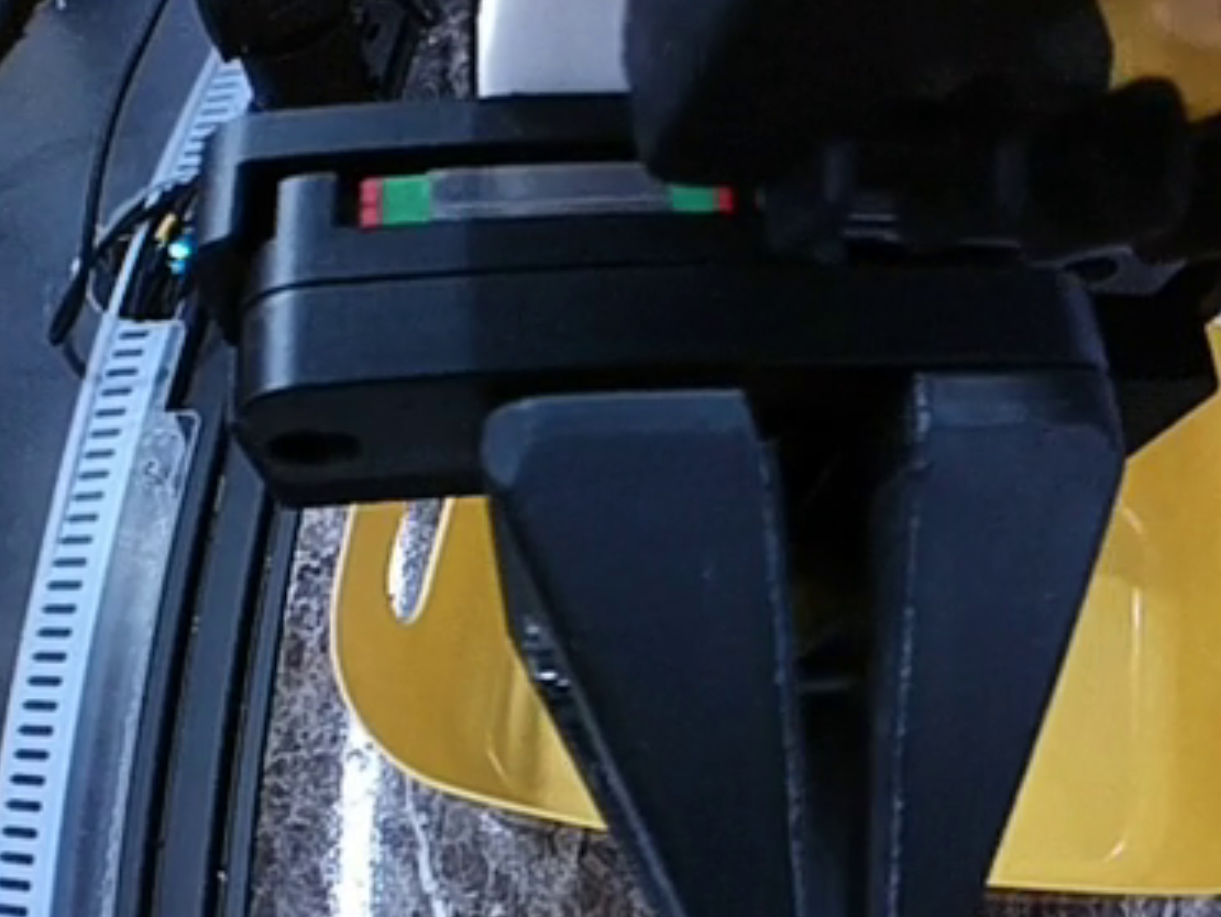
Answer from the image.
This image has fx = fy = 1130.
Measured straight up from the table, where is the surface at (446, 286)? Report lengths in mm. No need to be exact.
350
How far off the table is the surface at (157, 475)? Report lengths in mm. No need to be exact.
0
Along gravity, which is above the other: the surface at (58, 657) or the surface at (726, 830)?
surface at (726, 830)
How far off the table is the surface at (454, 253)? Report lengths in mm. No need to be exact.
351
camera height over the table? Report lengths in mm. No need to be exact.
416
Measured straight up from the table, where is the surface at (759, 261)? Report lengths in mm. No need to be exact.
348
